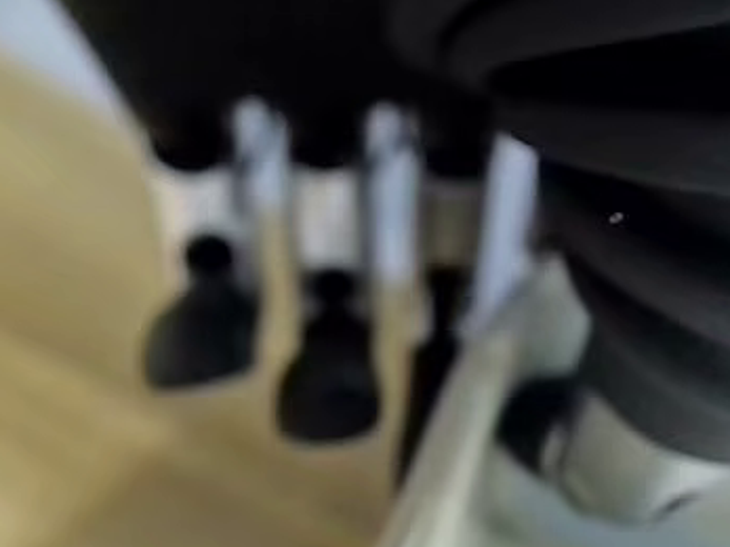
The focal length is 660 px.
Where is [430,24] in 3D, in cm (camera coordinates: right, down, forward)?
(0.7, -2.5, 7.4)

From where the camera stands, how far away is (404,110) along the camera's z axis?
0.098m

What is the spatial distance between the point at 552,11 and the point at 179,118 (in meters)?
0.057

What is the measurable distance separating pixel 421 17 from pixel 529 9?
14 mm

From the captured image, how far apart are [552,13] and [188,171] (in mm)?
64

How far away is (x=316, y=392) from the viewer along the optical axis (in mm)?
105

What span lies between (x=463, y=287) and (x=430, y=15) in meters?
0.055

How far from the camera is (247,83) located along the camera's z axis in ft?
0.310

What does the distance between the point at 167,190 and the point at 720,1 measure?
3.31 inches

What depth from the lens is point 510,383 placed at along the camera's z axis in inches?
4.56

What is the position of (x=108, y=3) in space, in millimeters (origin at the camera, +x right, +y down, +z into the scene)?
(-29, -30, 86)

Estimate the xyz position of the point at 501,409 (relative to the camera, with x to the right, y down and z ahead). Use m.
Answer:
(0.024, 0.024, 0.113)

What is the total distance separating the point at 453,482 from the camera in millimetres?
102

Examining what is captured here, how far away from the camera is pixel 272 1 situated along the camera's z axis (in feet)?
0.281

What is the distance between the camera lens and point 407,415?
114 millimetres

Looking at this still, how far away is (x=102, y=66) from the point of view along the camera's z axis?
9.6 centimetres

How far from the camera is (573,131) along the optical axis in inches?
2.62
